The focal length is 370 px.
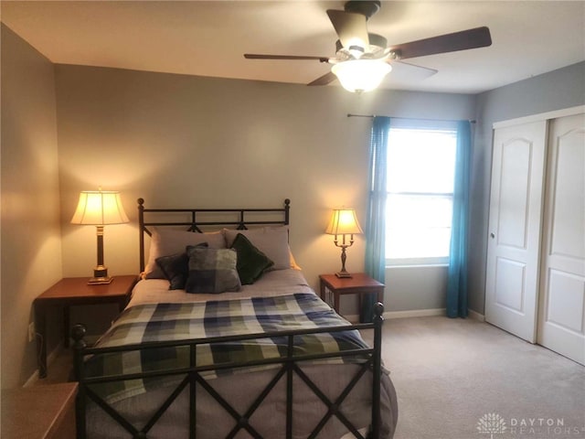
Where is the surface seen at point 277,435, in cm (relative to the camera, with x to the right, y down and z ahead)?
(-7, 100, 174)

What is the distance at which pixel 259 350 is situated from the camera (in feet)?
5.82

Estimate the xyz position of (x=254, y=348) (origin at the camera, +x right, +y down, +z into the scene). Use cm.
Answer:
(-18, 61, 178)

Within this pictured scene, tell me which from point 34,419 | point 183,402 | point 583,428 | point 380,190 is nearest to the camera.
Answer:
point 34,419

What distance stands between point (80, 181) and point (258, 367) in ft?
8.50

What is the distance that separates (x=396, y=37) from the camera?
2.57 meters

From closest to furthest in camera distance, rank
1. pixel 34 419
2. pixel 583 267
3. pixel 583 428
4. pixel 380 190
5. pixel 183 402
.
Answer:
pixel 34 419, pixel 183 402, pixel 583 428, pixel 583 267, pixel 380 190

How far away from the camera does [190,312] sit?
2.32 meters

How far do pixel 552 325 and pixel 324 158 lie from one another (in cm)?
262

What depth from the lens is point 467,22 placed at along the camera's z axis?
2316 mm

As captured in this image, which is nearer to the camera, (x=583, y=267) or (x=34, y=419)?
(x=34, y=419)

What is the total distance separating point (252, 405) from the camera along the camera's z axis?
1687mm

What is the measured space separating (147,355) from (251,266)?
1.45 m

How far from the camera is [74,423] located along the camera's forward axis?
4.93ft

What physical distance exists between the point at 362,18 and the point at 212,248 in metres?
2.06

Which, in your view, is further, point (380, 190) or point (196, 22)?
point (380, 190)

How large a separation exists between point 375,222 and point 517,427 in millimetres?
2139

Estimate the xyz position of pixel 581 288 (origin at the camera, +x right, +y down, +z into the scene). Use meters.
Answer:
(2.40, 0.57, 3.11)

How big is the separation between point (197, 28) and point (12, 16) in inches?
43.5

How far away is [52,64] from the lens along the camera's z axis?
3213 mm

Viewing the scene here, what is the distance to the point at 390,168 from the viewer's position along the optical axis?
410 centimetres

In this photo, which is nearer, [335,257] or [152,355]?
[152,355]

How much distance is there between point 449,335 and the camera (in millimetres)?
3742
